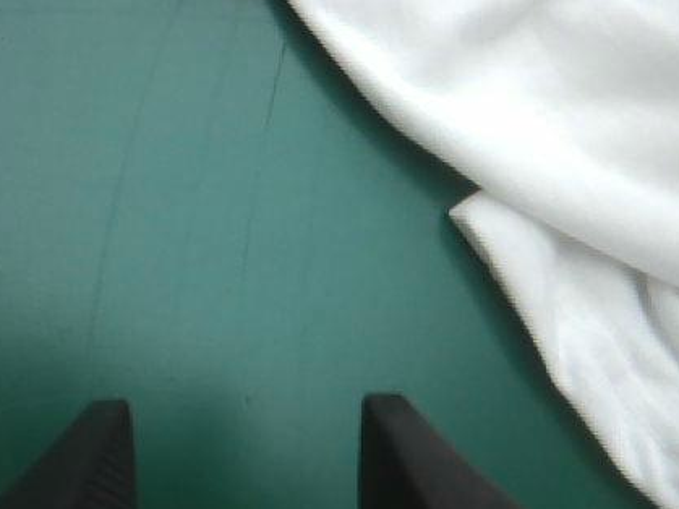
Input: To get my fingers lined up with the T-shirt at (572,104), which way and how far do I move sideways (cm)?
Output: The off-center distance of the T-shirt at (572,104) from the gripper centerline is 8.6 centimetres to the right.
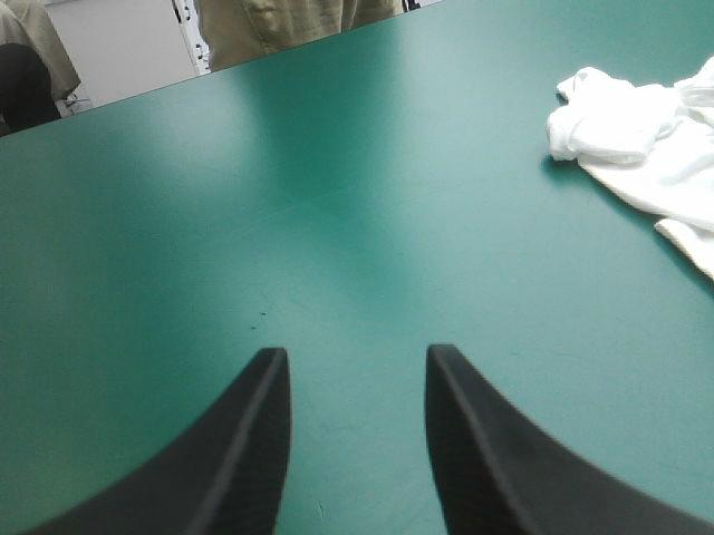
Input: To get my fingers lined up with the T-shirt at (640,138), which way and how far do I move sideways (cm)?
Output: The off-center distance of the T-shirt at (640,138) from the gripper centerline is 24.1 centimetres to the right.
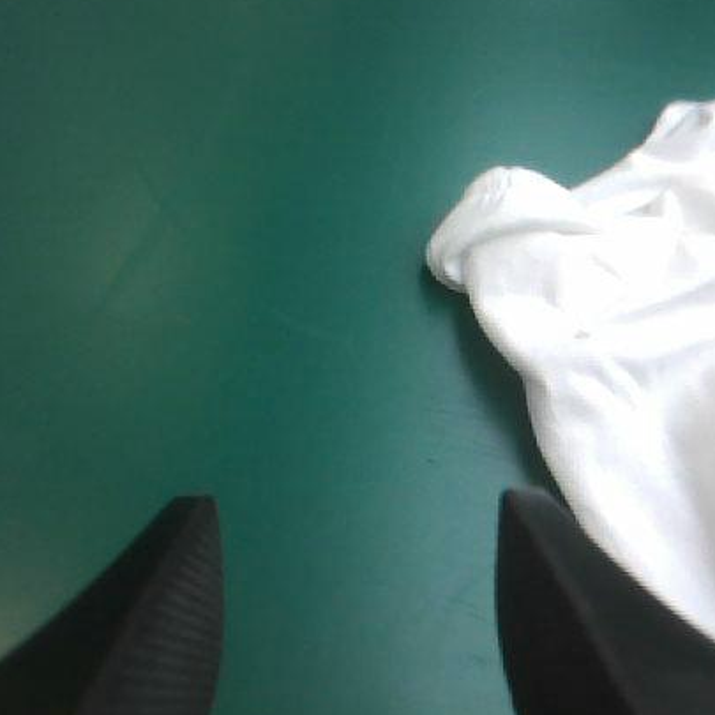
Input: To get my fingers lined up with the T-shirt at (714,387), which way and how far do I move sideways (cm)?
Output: The off-center distance of the T-shirt at (714,387) from the gripper centerline is 11.8 centimetres to the right.
